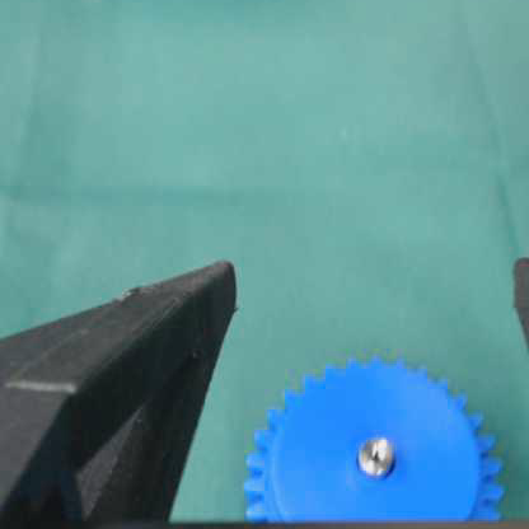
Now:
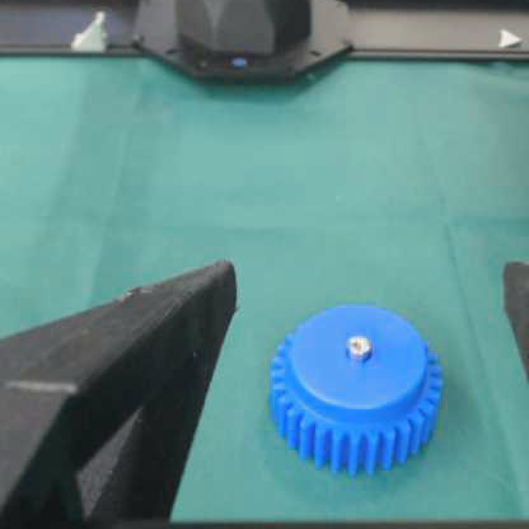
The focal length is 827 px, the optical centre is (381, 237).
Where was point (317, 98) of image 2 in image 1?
out of view
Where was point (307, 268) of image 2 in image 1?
[295, 262]
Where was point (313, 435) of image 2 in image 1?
out of view
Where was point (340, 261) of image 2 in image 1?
[343, 246]
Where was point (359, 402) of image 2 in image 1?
out of view
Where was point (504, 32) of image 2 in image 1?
out of view
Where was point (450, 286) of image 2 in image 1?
[504, 288]
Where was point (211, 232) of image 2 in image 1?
[157, 200]
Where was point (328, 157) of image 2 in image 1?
[330, 62]
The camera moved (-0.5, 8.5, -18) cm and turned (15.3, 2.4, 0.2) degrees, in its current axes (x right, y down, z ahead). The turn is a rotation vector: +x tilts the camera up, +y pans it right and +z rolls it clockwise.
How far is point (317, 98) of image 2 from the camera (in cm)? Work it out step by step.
In image 1: out of view, so can't triangulate
Estimated depth: about 67.3 cm
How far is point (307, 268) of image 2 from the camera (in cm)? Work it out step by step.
In image 1: (295, 262)
Lens distortion: small
Without the rotation = (295, 262) rotated by (-15.3, -2.4, -0.2) degrees = (255, 492)
Disparity in y = 492 - 268 = 224 px
Pixels from centre = 492 - 237 = 255 px
Depth = (focal length * move down - pixels from centre * move ahead) / disparity = (827 * 8.5 - 255 * (-18)) / 224 = (7029.5 - (-4590)) / 224 = 11619.5 / 224 = 51.9 cm
